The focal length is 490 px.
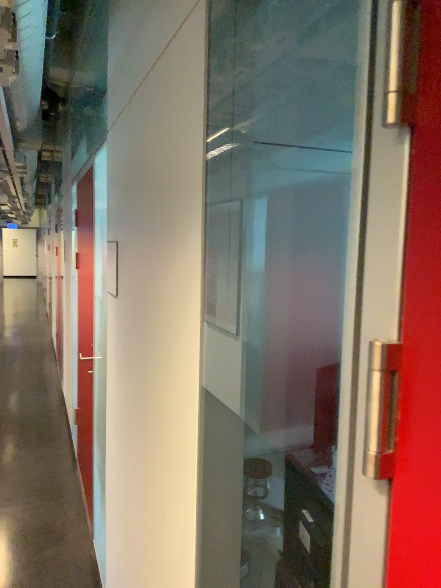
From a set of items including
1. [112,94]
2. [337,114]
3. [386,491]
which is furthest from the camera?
[337,114]

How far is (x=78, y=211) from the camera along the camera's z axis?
114 inches

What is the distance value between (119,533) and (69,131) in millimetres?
3291

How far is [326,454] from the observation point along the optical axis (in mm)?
2133

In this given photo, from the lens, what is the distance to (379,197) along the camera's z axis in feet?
1.46

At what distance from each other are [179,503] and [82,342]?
209 centimetres

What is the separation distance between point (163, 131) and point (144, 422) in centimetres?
81

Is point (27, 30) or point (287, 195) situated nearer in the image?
point (287, 195)

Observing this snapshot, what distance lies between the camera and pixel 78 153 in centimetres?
383

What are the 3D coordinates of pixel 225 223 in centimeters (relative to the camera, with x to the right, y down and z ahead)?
(1, -12, 90)

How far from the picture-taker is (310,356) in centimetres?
228

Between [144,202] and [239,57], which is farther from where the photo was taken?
[144,202]

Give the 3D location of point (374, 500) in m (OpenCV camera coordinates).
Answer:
(0.14, 0.20, 0.45)

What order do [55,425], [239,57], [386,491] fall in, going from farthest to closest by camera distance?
1. [55,425]
2. [239,57]
3. [386,491]

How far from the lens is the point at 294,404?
90.1 inches

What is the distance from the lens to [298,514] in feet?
3.73

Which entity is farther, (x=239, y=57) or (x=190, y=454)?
(x=190, y=454)

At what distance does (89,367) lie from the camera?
3051mm

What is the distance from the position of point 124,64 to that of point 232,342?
1.28m

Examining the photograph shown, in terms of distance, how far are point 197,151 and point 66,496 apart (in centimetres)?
300

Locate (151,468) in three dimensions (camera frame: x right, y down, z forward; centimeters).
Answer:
(-18, 49, 132)

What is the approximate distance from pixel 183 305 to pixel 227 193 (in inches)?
10.1

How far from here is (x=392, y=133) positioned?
43 cm
